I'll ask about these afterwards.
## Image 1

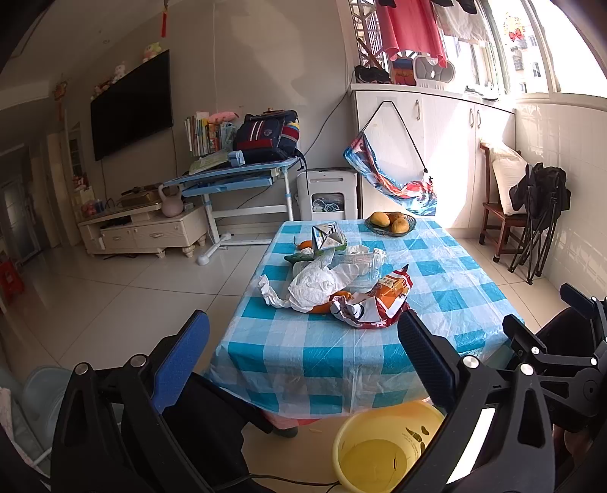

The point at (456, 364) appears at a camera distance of 0.063 metres.
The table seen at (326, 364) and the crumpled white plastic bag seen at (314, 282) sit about 0.132 metres from each other.
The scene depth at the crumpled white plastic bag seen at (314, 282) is 0.368 metres.
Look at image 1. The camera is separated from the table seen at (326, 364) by 0.284 metres.
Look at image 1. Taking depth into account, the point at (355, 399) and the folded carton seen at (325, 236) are 0.279 metres apart.
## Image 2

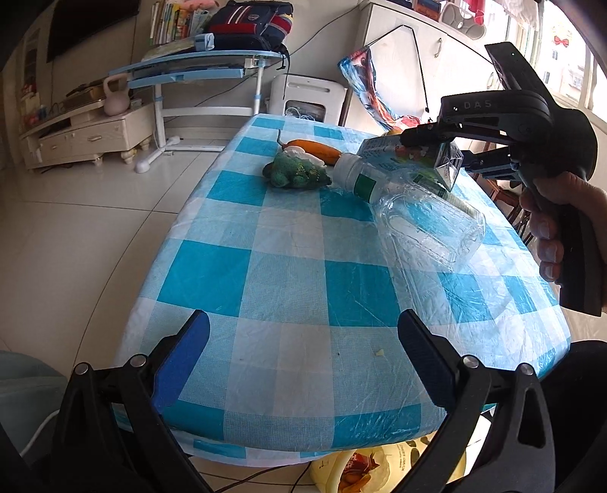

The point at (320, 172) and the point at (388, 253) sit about 0.110 metres from each other.
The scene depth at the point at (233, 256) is 0.164 metres.
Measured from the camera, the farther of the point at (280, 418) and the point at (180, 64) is the point at (180, 64).
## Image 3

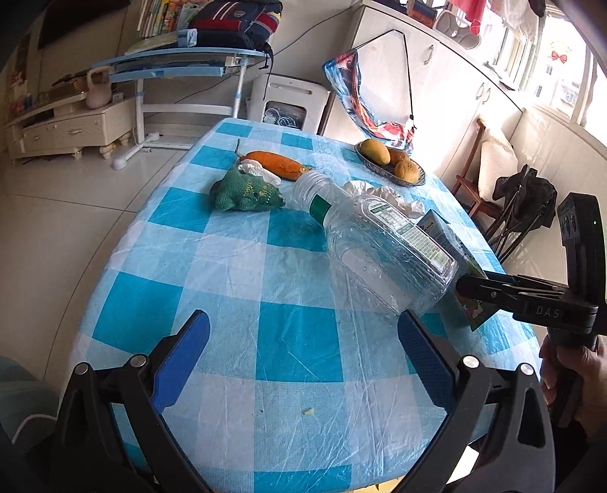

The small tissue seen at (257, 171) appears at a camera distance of 0.242 metres.
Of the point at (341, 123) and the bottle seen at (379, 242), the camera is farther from the point at (341, 123).
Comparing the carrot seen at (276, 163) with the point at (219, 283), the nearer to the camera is the point at (219, 283).
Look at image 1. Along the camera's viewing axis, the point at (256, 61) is 1.232 metres out.
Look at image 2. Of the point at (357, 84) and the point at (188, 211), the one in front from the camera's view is the point at (188, 211).
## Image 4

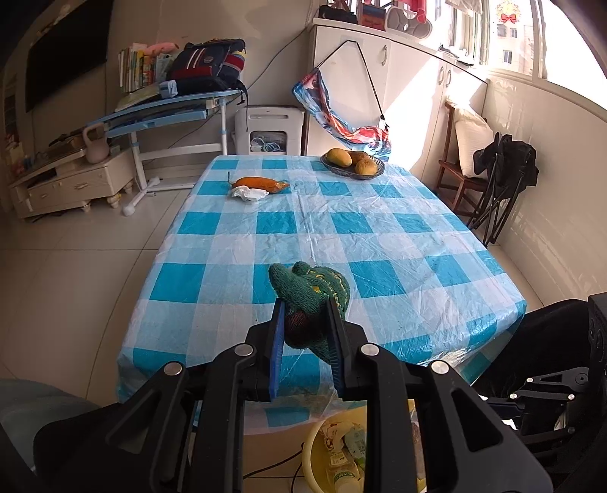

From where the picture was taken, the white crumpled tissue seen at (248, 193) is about 0.355 metres away.
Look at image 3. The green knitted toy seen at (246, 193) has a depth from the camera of 0.204 metres.
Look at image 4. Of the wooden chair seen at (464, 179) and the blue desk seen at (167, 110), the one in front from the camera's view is the blue desk.
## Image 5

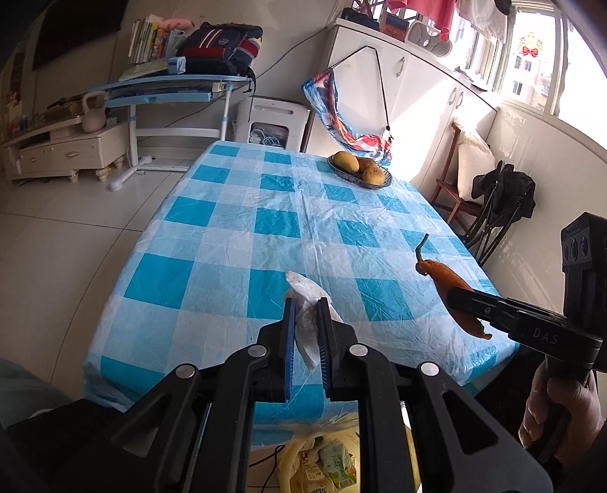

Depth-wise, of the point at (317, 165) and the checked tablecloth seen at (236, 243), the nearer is the checked tablecloth seen at (236, 243).
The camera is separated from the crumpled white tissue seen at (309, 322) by 0.117 metres.
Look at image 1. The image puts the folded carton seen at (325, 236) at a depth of 0.380 metres.
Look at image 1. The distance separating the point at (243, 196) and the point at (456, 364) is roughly 1.732 metres.
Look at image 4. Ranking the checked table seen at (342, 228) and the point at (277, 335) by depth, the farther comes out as the checked table seen at (342, 228).
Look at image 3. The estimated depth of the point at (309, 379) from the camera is 0.126 metres.
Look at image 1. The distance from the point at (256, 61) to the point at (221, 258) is 1.421 metres.
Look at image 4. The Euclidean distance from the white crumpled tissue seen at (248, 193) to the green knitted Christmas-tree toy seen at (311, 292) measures 0.272 metres.
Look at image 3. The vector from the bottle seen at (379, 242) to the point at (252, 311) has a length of 0.100 metres.
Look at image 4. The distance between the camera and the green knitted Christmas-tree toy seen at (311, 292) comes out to 0.120 metres.
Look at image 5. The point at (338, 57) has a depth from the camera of 0.856 metres.
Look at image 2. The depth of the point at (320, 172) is 0.238 metres.
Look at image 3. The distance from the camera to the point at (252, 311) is 0.150 metres.
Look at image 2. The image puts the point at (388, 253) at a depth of 0.195 metres.
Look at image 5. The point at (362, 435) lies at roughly 0.045 metres from the camera.
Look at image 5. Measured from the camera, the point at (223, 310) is 0.177 metres away.
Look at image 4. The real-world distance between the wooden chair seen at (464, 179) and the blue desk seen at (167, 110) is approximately 1.575 metres.
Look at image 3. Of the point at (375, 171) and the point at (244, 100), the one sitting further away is the point at (244, 100).
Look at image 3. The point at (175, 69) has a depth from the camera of 0.600 metres.
